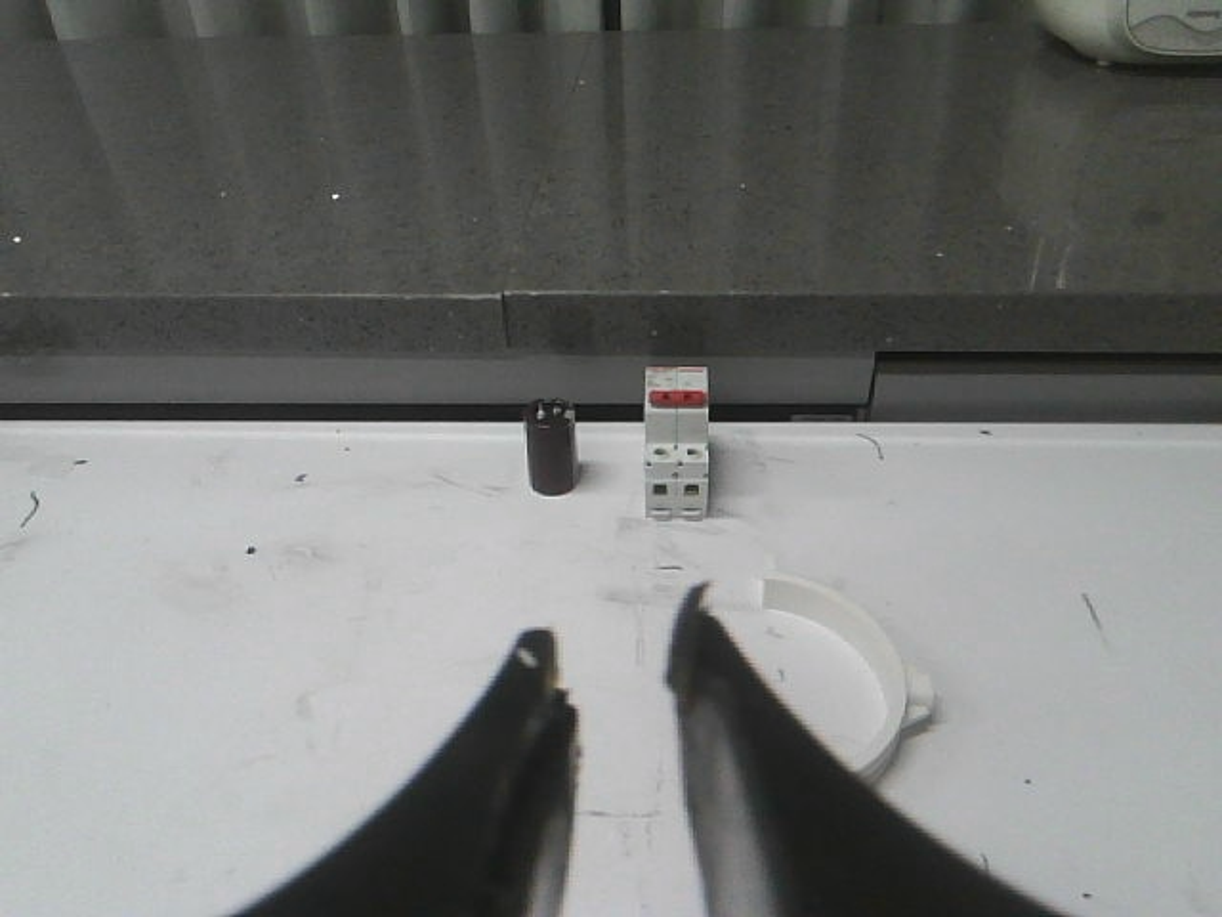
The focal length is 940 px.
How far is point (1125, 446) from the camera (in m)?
0.572
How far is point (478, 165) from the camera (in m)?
0.730
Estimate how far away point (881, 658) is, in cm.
43.4
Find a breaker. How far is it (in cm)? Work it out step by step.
Pixel: (676, 390)
Edges: (676, 367), (676, 516)
Apparent size = 516 - 367 = 149 px
Physical size ≈ 8.4 cm
Depth = focal length · physical size / apparent size = 940 · 8.4 / 149 = 53.0 cm
